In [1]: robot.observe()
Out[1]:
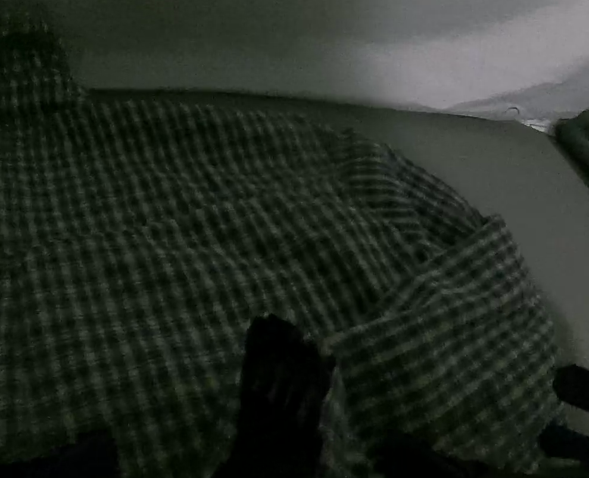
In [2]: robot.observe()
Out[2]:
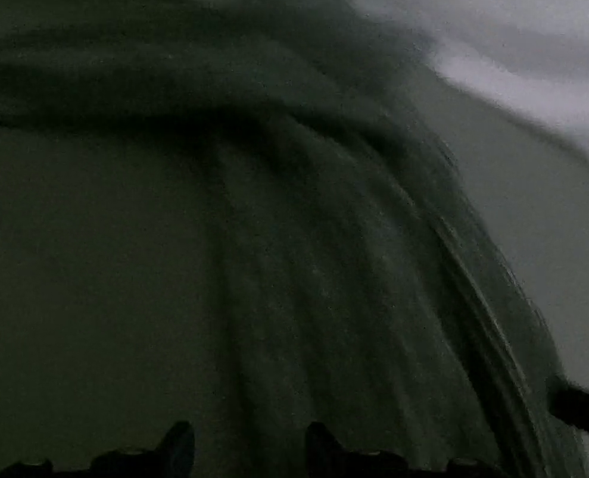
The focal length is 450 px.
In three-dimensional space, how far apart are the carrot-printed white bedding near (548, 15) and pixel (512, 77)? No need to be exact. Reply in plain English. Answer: Straight-line distance, the carrot-printed white bedding near (548, 15) to pixel (512, 77): 4 inches.
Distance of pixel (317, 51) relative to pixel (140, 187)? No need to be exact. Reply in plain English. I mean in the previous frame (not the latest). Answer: The vector from pixel (140, 187) to pixel (317, 51) has a length of 8 inches.
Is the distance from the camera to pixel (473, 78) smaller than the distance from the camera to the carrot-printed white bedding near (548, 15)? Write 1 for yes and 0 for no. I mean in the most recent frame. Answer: 0
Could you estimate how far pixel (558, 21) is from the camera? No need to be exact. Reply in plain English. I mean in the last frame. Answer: The distance between the camera and pixel (558, 21) comes out to 17 inches.
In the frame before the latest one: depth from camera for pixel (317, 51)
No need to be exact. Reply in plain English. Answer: The estimated depth of pixel (317, 51) from the camera is 14 inches.
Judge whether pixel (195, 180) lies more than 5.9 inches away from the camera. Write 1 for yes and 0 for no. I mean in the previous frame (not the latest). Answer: 1
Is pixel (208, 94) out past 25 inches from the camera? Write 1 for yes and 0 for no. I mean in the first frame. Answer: 0
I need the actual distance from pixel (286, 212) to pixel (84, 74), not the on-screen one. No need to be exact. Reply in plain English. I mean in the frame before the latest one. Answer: distance from pixel (286, 212) to pixel (84, 74) is roughly 8 inches
